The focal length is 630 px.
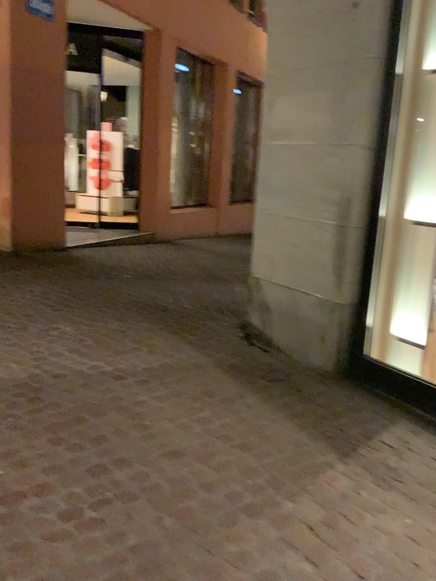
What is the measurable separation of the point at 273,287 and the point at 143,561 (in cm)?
235

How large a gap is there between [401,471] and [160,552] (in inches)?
45.7

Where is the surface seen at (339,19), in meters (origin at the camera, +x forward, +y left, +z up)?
(3.46, -0.66, 1.48)

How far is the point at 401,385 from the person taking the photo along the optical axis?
3346mm

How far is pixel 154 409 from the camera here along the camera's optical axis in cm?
314

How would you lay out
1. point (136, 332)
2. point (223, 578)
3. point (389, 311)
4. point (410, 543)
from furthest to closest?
point (136, 332), point (389, 311), point (410, 543), point (223, 578)

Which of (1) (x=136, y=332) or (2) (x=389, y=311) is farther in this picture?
(1) (x=136, y=332)

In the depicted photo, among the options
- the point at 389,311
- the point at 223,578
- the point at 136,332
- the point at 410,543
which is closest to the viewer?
the point at 223,578

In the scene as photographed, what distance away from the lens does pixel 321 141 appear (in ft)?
11.9

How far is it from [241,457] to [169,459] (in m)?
0.31

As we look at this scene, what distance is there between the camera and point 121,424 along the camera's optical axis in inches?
116

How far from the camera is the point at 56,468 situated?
2.50 metres

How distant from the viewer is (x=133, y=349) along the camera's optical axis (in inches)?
154

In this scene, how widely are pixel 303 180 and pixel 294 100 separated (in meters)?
0.49

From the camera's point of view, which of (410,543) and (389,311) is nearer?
(410,543)

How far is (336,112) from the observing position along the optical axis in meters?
3.51

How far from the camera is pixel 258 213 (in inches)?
160

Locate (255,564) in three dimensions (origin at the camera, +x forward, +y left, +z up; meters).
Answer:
(2.01, -0.12, -0.88)

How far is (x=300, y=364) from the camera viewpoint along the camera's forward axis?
389 centimetres

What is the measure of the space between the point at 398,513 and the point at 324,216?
1839 millimetres

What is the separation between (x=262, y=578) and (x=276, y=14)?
126 inches

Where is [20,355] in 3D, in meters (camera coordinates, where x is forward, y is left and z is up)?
(3.66, 1.13, -0.38)

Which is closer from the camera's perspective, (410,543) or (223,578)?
(223,578)
